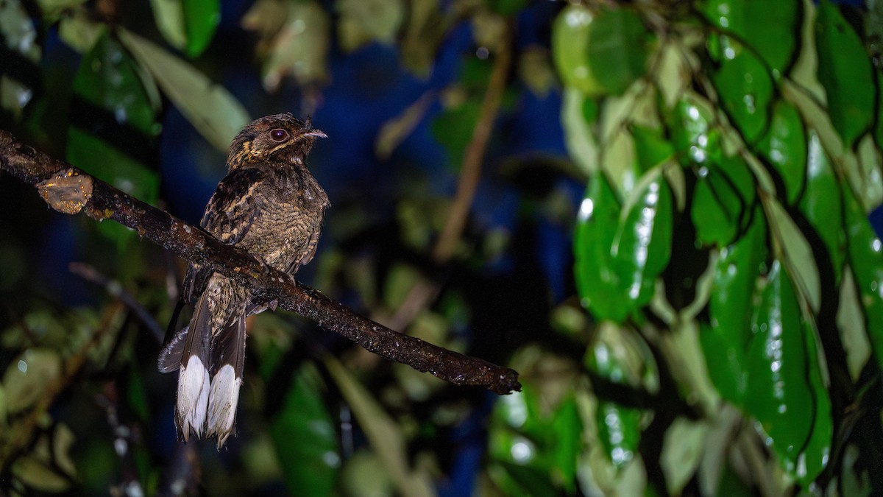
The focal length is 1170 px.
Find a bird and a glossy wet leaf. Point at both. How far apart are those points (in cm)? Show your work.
Bird: pixel (268, 235), depth ≈ 80.0 cm
Glossy wet leaf: pixel (786, 378), depth ≈ 86.6 cm
Offset in the image plane ≈ 38.7 cm
Depth offset = 86.6 - 80.0 = 6.6 cm
Total distance = √(offset in the image plane² + depth offset²) = √(38.7² + 6.6²) = 39.3 cm
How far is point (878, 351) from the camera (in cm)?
95.7
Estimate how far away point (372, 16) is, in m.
1.184
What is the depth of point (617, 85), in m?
1.010
